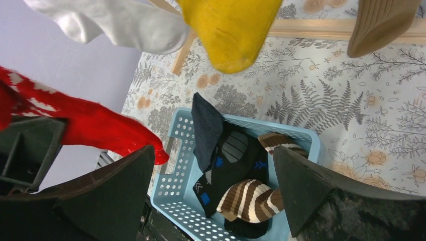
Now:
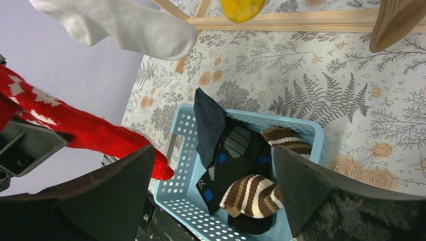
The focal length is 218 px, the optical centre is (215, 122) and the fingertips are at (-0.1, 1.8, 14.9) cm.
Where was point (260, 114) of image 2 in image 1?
[257, 120]
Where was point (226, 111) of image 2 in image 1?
[224, 116]
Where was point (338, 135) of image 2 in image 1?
[334, 142]
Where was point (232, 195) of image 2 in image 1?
[229, 199]
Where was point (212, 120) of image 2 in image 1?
[210, 125]
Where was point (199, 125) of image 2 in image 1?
[197, 129]
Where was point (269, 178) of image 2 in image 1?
[265, 183]
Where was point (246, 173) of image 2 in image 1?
[243, 178]
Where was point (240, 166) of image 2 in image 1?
[237, 171]
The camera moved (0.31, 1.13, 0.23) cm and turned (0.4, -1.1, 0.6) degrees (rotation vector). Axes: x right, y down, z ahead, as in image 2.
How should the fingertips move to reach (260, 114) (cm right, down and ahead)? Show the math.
Same point in image 1: (257, 120)
Lens distortion: small
With the camera's turn undone = (257, 120) rotated by (-0.4, 1.1, -0.6) degrees = (261, 121)
Disparity in y = 121 - 114 = 7 px, too small to triangulate
Estimated depth ≈ 32.0 cm
Right of the camera ≈ 6.7 cm
Down from the camera ≈ -1.3 cm
Offset = (right, down, depth) - fingertips = (6.7, -1.3, 32.0) - (-0.1, 1.8, 14.9) = (6.8, -3.1, 17.1) cm
Is that point where the fingertips would close? no
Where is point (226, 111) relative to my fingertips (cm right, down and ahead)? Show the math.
Same point in image 1: (224, 116)
Lens distortion: small
With the camera's turn undone = (224, 116) rotated by (-0.4, 1.1, -0.6) degrees = (228, 117)
Disparity in y = 117 - 111 = 6 px, too small to triangulate
Estimated depth ≈ 36.3 cm
Right of the camera ≈ 2.0 cm
Down from the camera ≈ -1.9 cm
Offset = (right, down, depth) - fingertips = (2.0, -1.9, 36.3) - (-0.1, 1.8, 14.9) = (2.1, -3.7, 21.4) cm
Is that point where the fingertips would close? no
